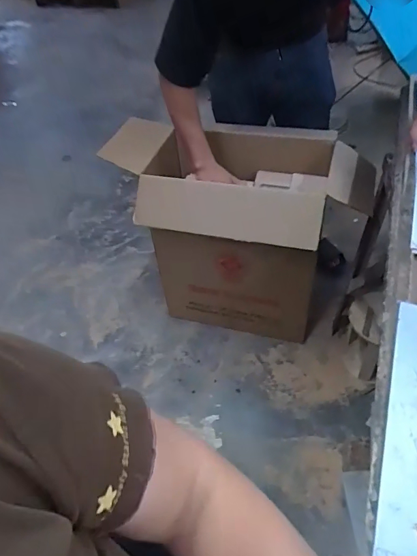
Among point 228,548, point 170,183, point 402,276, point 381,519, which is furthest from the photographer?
point 170,183

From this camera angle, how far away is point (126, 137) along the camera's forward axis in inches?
44.72

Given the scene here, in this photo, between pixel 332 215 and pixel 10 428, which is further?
pixel 332 215

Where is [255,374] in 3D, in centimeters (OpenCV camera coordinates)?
(14.6, 29.7, 126.0)

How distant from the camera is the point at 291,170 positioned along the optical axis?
3.807 ft

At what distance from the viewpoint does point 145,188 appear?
102.2cm

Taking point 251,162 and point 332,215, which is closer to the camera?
point 251,162

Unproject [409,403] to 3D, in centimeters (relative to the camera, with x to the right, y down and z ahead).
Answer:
(22.0, 13.8, 44.8)

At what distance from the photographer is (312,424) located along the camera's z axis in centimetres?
113.9

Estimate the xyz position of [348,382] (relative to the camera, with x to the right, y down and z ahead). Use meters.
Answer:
(0.414, 0.309, 1.209)

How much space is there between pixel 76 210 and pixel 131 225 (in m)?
0.292

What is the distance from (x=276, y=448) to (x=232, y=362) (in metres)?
0.289

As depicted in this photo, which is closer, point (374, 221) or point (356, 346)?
point (374, 221)

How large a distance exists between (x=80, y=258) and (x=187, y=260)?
763mm

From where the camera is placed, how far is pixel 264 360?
1.287m

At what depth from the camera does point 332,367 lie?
1.256 m

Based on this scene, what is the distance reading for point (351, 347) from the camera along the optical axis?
127.0cm

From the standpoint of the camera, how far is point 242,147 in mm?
1147

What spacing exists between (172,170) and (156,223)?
0.196m

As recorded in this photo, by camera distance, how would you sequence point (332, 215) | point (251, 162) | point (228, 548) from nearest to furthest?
point (228, 548) < point (251, 162) < point (332, 215)

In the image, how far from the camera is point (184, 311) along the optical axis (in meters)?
1.378

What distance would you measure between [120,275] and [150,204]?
0.682 metres

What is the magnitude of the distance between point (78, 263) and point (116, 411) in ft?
5.119
